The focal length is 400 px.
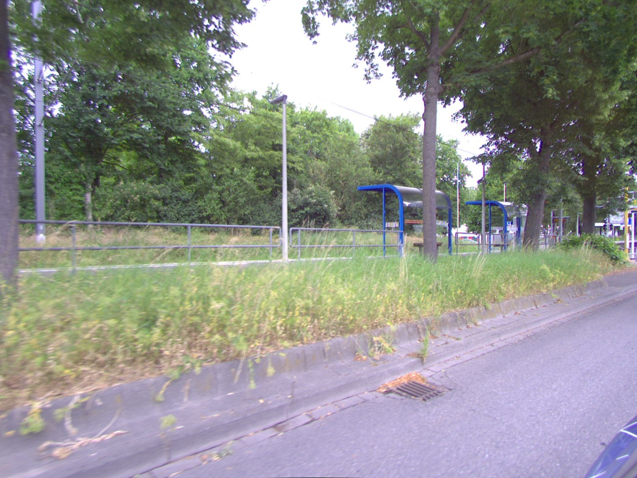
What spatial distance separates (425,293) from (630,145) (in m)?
15.6

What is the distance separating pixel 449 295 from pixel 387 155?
88.2 feet

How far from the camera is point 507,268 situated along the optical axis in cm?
794

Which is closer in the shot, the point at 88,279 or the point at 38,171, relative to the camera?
the point at 88,279

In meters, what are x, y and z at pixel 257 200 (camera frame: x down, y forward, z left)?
(-2.33, 24.70, 3.80)

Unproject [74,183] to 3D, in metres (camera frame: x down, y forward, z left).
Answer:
(-2.47, 18.29, 11.35)

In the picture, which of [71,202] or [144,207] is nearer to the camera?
[71,202]

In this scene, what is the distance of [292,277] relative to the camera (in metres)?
5.25

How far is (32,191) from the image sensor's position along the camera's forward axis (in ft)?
57.1

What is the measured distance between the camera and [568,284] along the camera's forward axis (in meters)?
9.61

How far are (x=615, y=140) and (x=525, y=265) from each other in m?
11.7

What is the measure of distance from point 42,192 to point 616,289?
2041 centimetres

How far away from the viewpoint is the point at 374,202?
32.4 m

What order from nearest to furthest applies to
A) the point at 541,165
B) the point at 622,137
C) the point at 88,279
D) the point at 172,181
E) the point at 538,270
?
the point at 88,279, the point at 538,270, the point at 541,165, the point at 622,137, the point at 172,181

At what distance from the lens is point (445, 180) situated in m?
42.0

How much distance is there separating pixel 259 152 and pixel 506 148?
44.6 feet

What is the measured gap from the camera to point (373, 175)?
30065 mm

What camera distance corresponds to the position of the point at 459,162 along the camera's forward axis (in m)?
38.7

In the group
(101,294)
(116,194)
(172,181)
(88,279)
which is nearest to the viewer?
(101,294)

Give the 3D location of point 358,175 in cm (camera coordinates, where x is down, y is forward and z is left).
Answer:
(-475, 3064, -310)

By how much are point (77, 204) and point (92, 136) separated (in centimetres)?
329

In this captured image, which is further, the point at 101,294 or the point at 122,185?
the point at 122,185

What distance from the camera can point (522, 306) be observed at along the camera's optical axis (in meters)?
7.54
